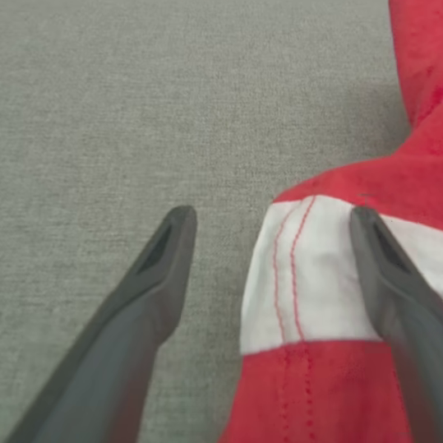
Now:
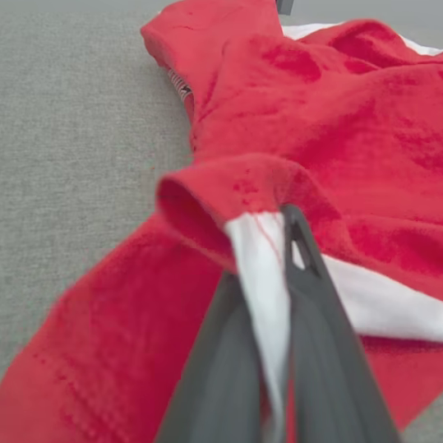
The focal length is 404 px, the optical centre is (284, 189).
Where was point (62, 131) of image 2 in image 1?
[296, 100]
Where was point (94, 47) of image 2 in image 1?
[301, 25]
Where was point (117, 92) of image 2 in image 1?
[334, 67]
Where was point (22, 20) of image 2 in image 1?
[233, 1]
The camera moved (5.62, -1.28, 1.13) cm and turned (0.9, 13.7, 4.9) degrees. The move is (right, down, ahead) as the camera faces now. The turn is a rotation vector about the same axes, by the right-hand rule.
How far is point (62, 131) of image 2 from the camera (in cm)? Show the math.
Same point in image 1: (296, 100)
Lens distortion: small
With the camera's turn undone = (296, 100) rotated by (-0.9, -13.7, -4.9) degrees = (191, 108)
Shift in x = 191 - 62 = 129 px
Pixels from centre = 191 - 284 = -93 px
Depth = (focal length × move right - pixels from centre × move ahead) / shift = (404 × 5.62 - (-93) × 1.13) / 129 = (2270.48 - (-105.09)) / 129 = 2375.57 / 129 = 18.4 cm
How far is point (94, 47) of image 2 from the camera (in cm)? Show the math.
Same point in image 1: (301, 25)
Lens distortion: small
With the camera's turn undone = (301, 25) rotated by (-0.9, -13.7, -4.9) degrees = (189, 32)
Shift in x = 189 - 94 = 95 px
Pixels from centre = 189 - 284 = -95 px
Depth = (focal length × move right - pixels from centre × move ahead) / shift = (404 × 5.62 - (-95) × 1.13) / 95 = (2270.48 - (-107.35)) / 95 = 2377.83 / 95 = 25.0 cm
